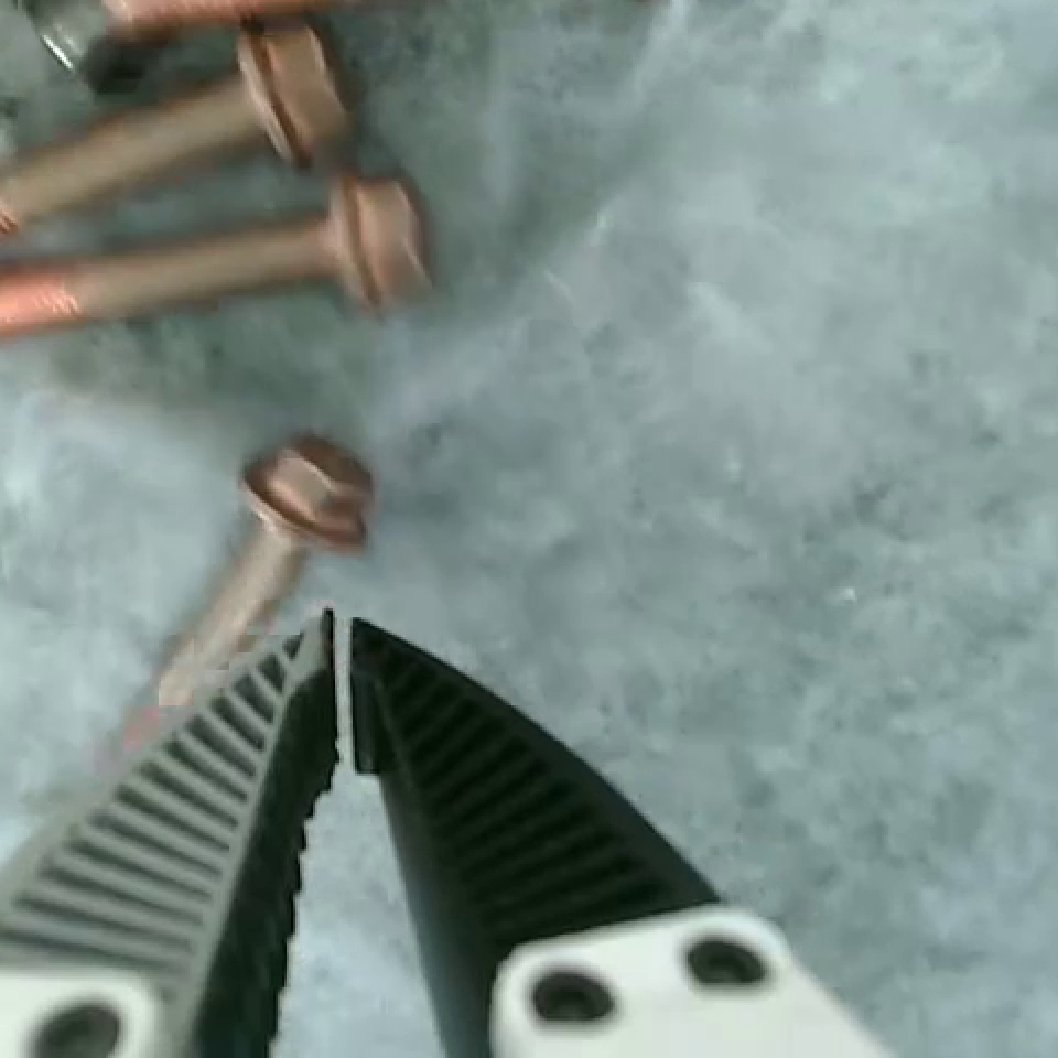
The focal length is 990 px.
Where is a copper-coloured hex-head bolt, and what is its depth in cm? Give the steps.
Pixel: (364, 243)
Edge pixels: (1, 273), (422, 237)
Apparent span = sqrt((422 - 1)^2 + (273 - 237)^2) = 423 px
Real span ≈ 6.2 cm
Distance from the camera = focal length * real span / apparent span = 990 * 6.2 / 423 = 14.5 cm
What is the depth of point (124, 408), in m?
0.152
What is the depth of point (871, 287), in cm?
13.6
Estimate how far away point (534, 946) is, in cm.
8.2
